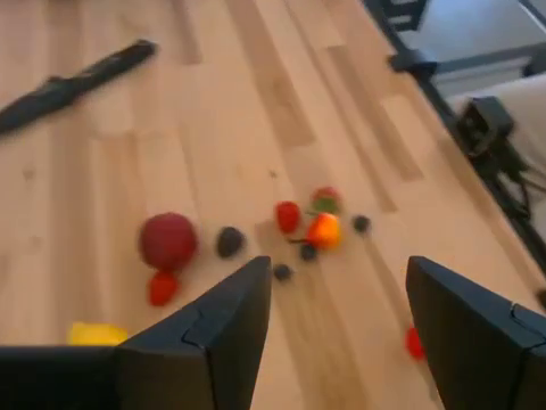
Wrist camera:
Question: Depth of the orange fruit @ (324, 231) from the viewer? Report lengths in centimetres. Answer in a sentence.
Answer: The distance from the camera to the orange fruit @ (324, 231) comes out to 30.3 cm.

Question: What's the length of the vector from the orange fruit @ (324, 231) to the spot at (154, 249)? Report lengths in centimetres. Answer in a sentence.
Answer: The Euclidean distance from the orange fruit @ (324, 231) to the spot at (154, 249) measures 13.4 cm.

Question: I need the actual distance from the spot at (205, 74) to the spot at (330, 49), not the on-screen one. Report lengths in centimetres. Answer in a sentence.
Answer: The straight-line distance between the spot at (205, 74) and the spot at (330, 49) is 15.5 cm.

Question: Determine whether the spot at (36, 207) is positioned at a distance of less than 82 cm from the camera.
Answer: Yes

